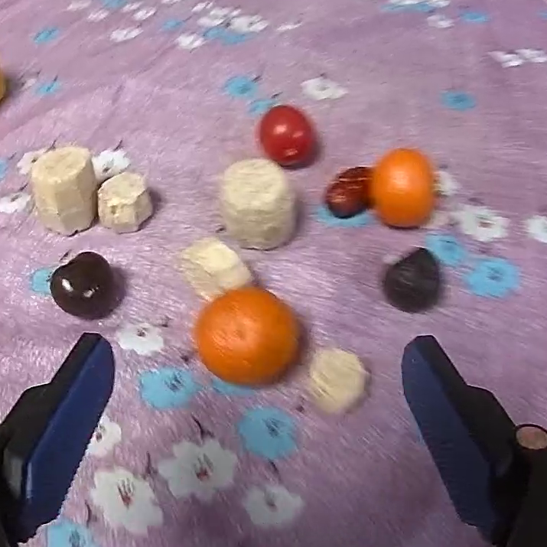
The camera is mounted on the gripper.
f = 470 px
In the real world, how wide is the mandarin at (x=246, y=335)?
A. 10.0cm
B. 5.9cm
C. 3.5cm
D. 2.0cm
C.
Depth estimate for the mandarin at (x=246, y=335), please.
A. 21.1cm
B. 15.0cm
B.
